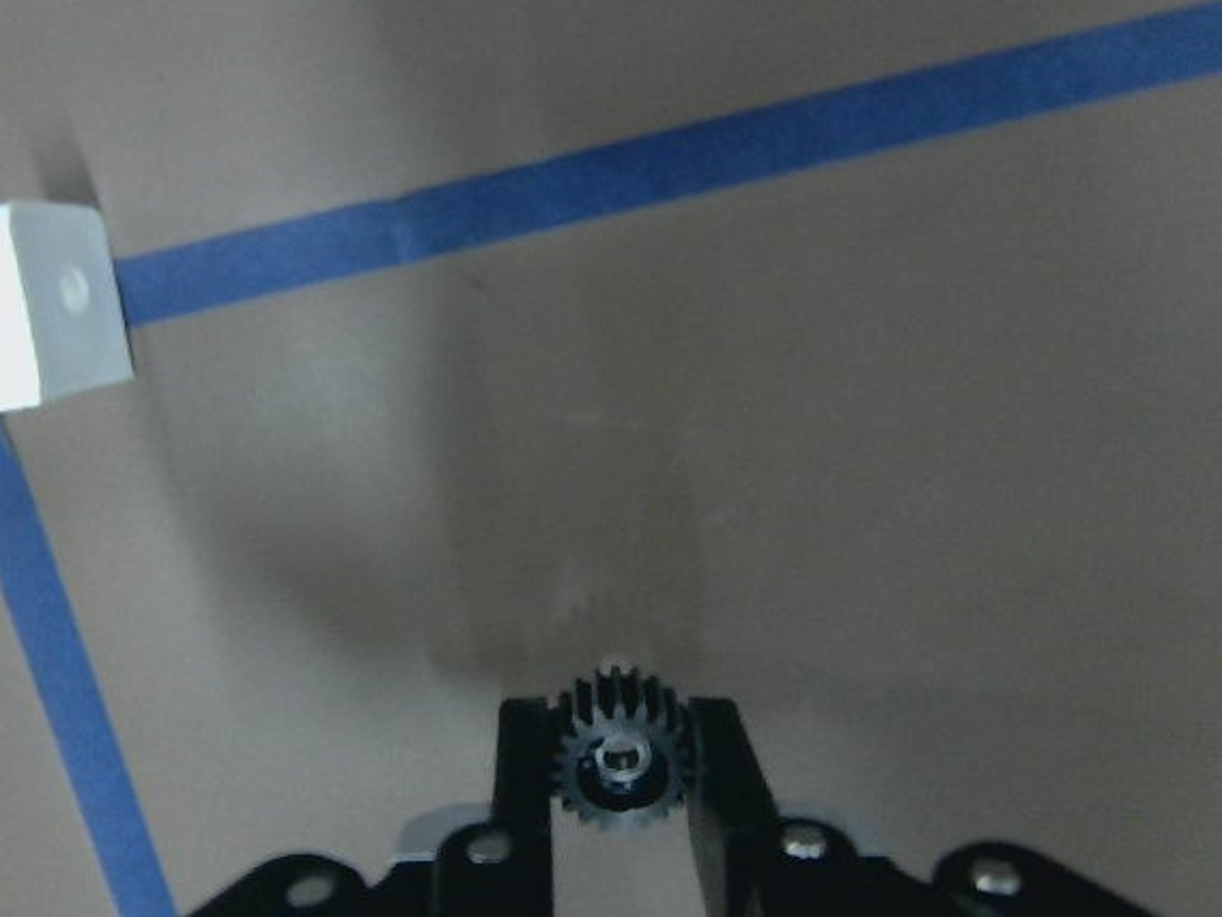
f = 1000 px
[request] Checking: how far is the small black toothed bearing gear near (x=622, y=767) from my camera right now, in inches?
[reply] That's 5.8 in.
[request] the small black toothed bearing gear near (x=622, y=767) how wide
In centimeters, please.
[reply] Roughly 1.9 cm.
